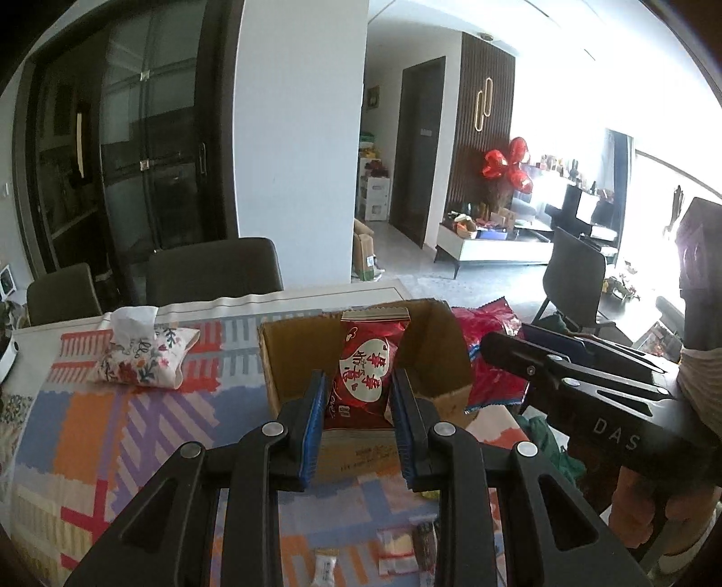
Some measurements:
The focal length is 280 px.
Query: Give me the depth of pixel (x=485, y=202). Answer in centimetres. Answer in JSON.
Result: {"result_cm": 236.2}
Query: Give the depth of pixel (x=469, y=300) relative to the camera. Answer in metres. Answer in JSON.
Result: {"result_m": 2.052}
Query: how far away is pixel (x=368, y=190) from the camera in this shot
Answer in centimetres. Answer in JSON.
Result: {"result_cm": 334.3}
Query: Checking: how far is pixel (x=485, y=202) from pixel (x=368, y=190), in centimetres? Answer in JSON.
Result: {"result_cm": 155.2}
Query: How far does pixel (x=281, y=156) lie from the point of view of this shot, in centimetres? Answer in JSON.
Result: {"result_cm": 109.7}
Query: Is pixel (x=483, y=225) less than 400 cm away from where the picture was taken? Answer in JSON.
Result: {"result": true}
